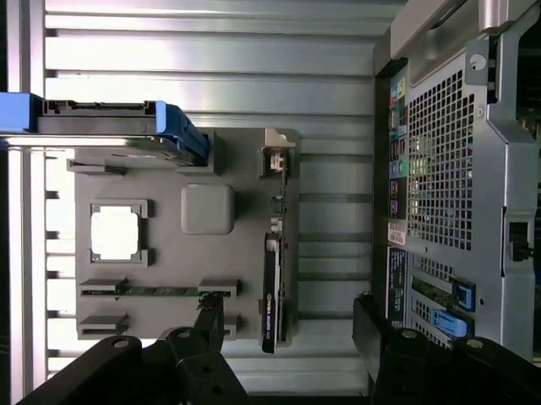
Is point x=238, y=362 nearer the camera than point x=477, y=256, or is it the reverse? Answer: point x=477, y=256
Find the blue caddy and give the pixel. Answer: x=101, y=123
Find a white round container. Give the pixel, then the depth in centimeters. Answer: not visible
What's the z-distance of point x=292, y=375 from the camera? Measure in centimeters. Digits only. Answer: 33.6
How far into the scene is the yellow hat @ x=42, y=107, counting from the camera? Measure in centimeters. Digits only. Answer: no yellow hat in view
